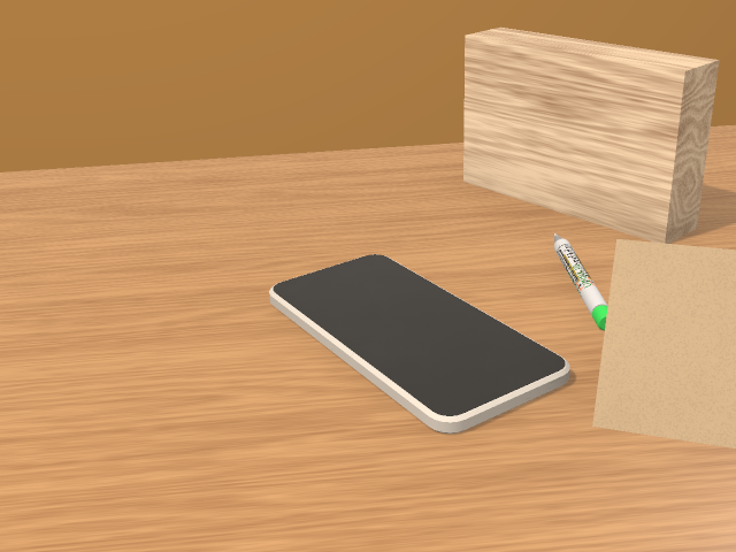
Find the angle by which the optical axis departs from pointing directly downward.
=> 64 deg
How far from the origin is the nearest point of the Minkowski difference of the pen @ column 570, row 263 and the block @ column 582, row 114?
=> 38 millimetres
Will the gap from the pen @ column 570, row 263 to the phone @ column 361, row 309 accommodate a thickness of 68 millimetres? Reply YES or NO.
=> NO
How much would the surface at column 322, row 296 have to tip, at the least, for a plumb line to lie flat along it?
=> 90 deg
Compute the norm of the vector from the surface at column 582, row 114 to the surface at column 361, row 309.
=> 192 millimetres
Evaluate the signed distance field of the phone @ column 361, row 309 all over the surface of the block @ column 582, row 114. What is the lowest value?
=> 131 millimetres
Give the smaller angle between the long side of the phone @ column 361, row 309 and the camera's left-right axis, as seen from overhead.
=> 56 deg
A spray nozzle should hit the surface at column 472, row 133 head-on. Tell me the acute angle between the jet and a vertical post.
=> 90 deg
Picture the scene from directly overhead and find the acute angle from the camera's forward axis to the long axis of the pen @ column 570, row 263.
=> 1 deg
